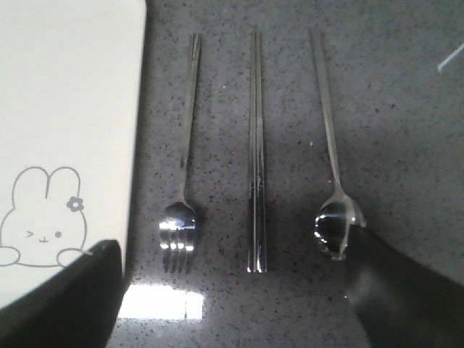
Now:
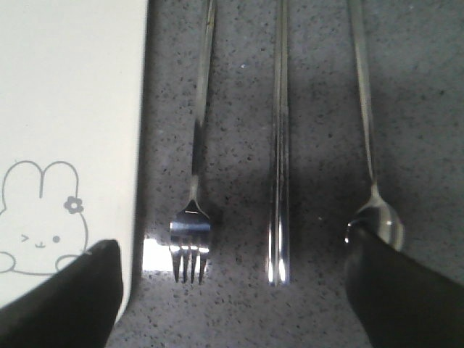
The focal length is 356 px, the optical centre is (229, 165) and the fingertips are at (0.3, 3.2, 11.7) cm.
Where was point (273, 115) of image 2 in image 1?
[250, 125]
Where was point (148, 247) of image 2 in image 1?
[141, 241]
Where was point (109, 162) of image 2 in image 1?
[108, 167]
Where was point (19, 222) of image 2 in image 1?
[25, 219]
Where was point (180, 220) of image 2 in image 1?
[169, 215]
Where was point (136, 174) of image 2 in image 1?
[131, 176]
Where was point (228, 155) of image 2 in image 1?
[212, 160]
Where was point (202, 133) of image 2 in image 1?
[189, 141]
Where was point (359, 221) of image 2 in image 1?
[327, 215]
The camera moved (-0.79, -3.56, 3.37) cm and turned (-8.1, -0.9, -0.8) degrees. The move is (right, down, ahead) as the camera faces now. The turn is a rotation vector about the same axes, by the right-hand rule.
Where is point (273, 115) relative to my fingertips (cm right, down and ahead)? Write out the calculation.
Same point in image 1: (250, 125)
Lens distortion: small
Without the rotation = (250, 125) rotated by (8.1, 0.9, 0.8) degrees = (257, 73)
Disparity in y = 73 − 115 = -42 px
Pixels from centre = 73 − 165 = -92 px
Depth = (focal length × move down − pixels from centre × move ahead) / disparity = (356 × (-3.56) − (-92) × 3.37) / (-42) = (-1267.36 − (-310.04)) / (-42) = -957.32 / (-42) = 22.8 cm
Right of the camera = (x − centre x) × depth / focal length = (273 − 229) × 22.8 / 356 = 2.8 cm
Down from the camera = (y − centre y) × depth / focal length = (115 − 165) × 22.8 / 356 = -3.2 cm
From the fingertips = (right, down, depth) − fingertips = (2.8, -3.2, 22.8) − (0.3, 3.2, 11.7) = (2.5, -6.4, 11.1) cm
Between the fingers? no
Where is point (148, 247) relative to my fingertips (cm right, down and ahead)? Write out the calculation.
Same point in image 1: (141, 241)
Lens distortion: small
Without the rotation = (141, 241) rotated by (8.1, 0.9, 0.8) degrees = (148, 188)
Disparity in y = 188 − 247 = -59 px
Pixels from centre = 188 − 165 = 23 px
Depth = (focal length × move down − pixels from centre × move ahead) / disparity = (356 × (-3.56) − 23 × 3.37) / (-59) = (-1267.36 − 77.51) / (-59) = -1344.87 / (-59) = 22.8 cm
Right of the camera = (x − centre x) × depth / focal length = (148 − 229) × 22.8 / 356 = -5.2 cm
Down from the camera = (y − centre y) × depth / focal length = (247 − 165) × 22.8 / 356 = 5.3 cm
From the fingertips = (right, down, depth) − fingertips = (-5.2, 5.3, 22.8) − (0.3, 3.2, 11.7) = (-5.5, 2.1, 11.1) cm
Between the fingers? no
